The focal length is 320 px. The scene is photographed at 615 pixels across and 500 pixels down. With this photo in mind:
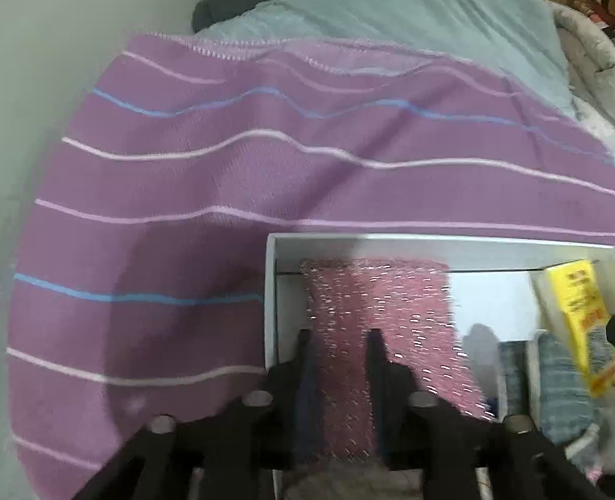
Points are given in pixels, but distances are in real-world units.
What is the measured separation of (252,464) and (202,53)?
266 millimetres

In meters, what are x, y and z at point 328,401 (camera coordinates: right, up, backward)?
(0.007, -0.059, -0.112)

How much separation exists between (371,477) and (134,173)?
191 mm

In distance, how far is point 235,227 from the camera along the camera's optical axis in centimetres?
14.6

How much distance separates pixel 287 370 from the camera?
97 millimetres

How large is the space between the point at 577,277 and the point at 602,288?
0.044 meters

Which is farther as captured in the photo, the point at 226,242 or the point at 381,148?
the point at 381,148

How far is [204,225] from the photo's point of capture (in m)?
0.147

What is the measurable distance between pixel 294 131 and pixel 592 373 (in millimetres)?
250

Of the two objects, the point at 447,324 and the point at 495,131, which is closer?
the point at 447,324

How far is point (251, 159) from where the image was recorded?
0.159m

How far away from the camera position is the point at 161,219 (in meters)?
0.152

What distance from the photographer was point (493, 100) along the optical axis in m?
0.208

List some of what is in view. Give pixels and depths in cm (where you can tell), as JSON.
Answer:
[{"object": "grey quilt", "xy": [392, 17], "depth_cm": 32.9}, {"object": "white box", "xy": [270, 300]}, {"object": "purple striped blanket", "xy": [290, 168], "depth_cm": 15.9}]

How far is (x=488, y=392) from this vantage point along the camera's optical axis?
142 millimetres

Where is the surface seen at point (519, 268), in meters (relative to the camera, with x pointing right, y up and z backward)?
(0.140, -0.011, -0.176)

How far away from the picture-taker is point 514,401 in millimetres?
112

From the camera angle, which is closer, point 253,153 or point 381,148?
point 253,153
